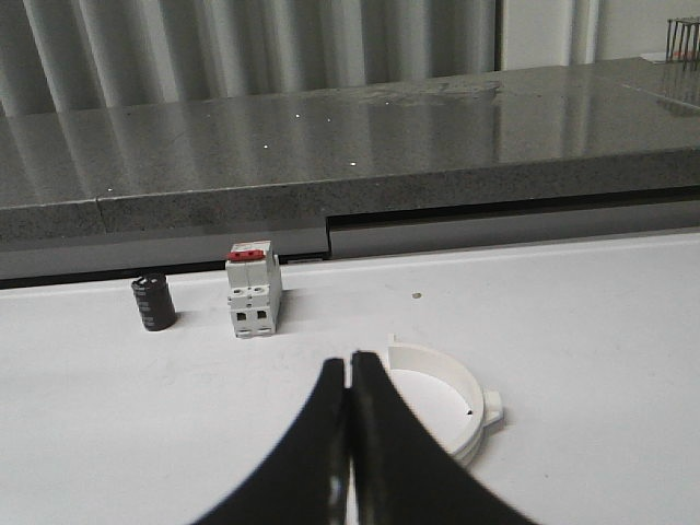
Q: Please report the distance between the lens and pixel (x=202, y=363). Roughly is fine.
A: 18 inches
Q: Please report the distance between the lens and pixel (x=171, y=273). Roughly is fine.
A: 24 inches
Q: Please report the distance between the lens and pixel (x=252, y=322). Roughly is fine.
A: 18 inches
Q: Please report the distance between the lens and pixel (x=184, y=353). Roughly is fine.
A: 18 inches
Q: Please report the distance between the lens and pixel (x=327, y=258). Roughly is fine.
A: 24 inches
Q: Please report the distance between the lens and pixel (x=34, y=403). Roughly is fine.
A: 17 inches
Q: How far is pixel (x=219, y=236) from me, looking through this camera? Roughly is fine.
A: 23 inches
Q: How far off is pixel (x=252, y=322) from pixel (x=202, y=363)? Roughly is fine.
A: 2 inches
